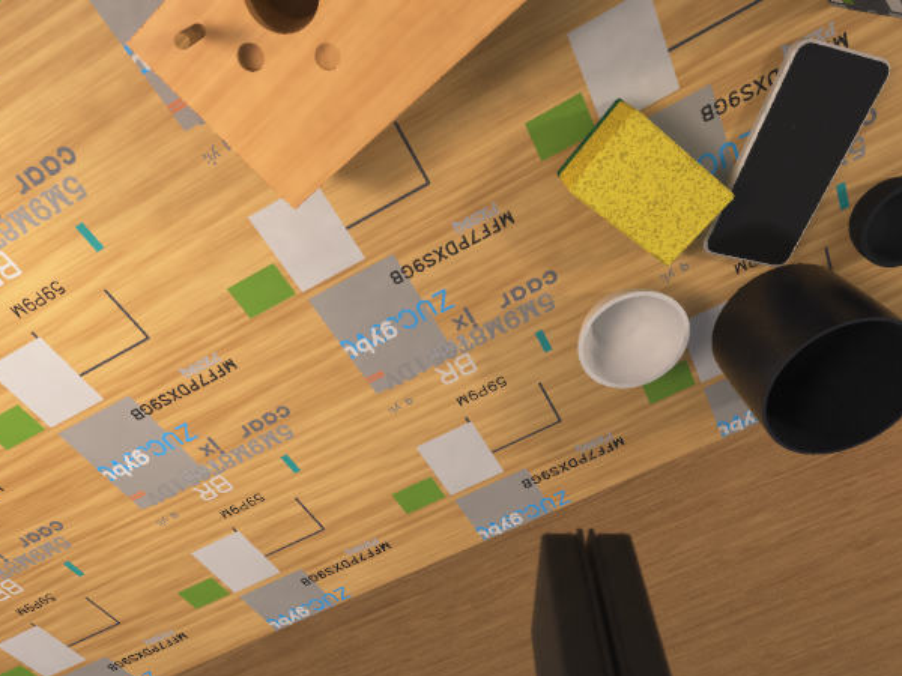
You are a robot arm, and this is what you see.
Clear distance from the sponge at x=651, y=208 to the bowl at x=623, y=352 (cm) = 2
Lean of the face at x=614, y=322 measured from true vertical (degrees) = 90
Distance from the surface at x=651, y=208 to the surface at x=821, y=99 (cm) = 13
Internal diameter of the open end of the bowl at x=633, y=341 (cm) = 7
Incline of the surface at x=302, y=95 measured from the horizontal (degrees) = 0
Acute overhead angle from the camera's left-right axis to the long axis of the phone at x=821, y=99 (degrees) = 76
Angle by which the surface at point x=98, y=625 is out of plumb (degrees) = 90
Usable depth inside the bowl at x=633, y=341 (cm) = 3
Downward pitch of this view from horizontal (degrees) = 59
